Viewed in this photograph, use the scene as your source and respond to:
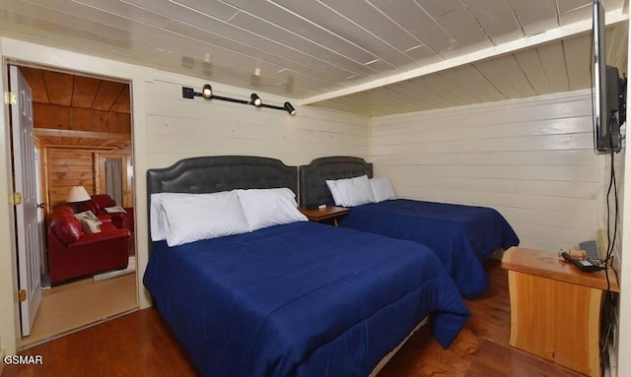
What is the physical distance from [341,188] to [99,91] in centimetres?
298

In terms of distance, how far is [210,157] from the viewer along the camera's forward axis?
289 cm

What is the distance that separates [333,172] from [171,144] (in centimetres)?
221

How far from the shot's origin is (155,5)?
153 centimetres

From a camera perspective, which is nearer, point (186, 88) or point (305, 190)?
point (186, 88)

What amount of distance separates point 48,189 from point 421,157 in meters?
7.30

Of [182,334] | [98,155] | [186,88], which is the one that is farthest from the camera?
[98,155]

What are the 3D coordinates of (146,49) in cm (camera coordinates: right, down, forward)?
(-124, -102, 212)

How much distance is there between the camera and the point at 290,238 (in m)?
2.29

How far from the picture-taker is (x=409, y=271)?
1.71m

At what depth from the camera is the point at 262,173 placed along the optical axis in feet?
10.8

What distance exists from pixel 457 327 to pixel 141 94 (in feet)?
10.1

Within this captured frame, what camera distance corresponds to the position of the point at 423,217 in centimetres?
308

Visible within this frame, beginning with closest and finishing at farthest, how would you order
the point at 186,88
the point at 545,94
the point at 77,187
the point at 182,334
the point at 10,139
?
the point at 182,334 → the point at 10,139 → the point at 186,88 → the point at 545,94 → the point at 77,187

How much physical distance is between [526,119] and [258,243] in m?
3.41

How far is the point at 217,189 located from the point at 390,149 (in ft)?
9.55

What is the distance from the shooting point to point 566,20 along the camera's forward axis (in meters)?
1.65

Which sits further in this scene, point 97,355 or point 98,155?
point 98,155

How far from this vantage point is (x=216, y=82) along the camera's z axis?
115 inches

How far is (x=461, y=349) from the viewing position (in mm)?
2006

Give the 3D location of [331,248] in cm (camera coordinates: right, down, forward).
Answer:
(11, 42, 201)

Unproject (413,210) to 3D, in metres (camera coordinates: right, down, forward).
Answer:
(1.19, 0.26, 3.50)

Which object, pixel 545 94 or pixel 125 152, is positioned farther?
pixel 125 152
